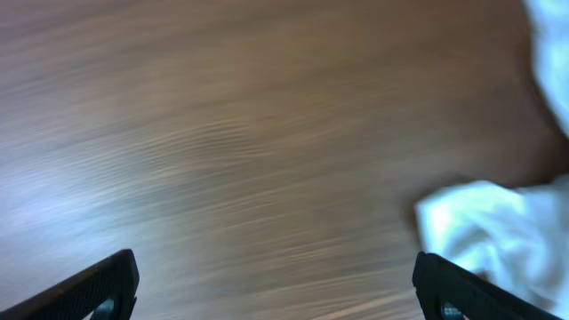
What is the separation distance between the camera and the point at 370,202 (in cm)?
20.7

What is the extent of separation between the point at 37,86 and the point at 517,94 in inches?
14.63

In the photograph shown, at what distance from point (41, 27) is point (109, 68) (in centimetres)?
7.1

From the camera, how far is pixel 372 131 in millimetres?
213

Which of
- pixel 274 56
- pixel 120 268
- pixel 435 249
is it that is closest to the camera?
pixel 120 268

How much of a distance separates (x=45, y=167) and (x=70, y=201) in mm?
34

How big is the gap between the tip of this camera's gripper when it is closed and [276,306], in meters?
0.125

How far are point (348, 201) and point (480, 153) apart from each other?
102 millimetres

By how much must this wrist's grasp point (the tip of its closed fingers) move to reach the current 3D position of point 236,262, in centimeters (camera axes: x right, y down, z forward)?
(-3.2, 3.9, 11.0)

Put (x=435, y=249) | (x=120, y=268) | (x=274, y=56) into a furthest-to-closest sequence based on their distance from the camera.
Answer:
(x=274, y=56) > (x=435, y=249) > (x=120, y=268)

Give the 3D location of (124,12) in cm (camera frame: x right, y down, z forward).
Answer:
(-12.9, -11.9, 23.4)

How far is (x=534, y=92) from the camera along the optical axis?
213 mm

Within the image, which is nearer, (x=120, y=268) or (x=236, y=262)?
(x=120, y=268)

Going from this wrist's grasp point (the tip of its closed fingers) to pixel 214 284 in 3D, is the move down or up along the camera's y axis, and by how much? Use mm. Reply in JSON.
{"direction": "down", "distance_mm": 54}

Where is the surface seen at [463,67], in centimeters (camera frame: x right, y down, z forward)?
(13.8, -7.0, 21.7)

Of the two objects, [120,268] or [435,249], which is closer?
[120,268]

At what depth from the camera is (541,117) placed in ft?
0.689

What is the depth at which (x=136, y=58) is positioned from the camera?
228 mm

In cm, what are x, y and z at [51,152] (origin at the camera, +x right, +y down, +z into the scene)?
(-17.8, -0.5, 22.1)

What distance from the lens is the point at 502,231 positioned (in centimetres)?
20.1

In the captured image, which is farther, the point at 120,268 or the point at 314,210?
the point at 314,210

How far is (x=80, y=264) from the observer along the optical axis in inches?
8.21

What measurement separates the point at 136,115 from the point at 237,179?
0.094m

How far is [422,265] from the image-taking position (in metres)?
0.091

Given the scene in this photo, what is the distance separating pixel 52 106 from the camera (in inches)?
8.88

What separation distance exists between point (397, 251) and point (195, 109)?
0.181m

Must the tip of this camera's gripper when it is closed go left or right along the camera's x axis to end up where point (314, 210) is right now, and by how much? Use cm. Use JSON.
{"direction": "right", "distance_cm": 2.3}
